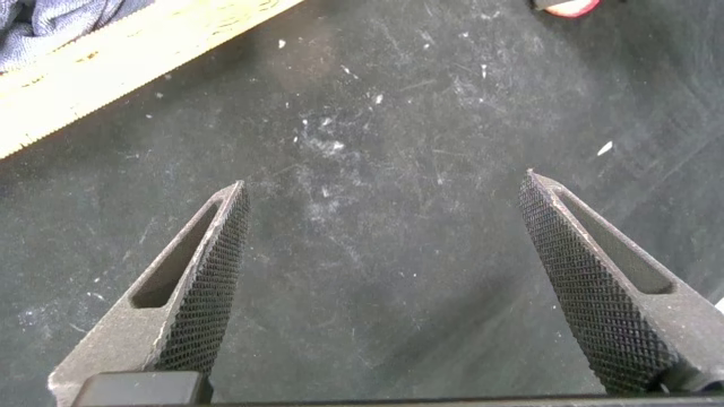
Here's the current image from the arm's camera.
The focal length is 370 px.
spatial distance the spot at [273, 109] to the spot at [450, 152] (meters) ... 0.151
distance camera to the spot at [450, 152] (meters) ... 0.312
more distant of the spot at [653, 72] / the spot at [139, 144] ... spot at [653, 72]
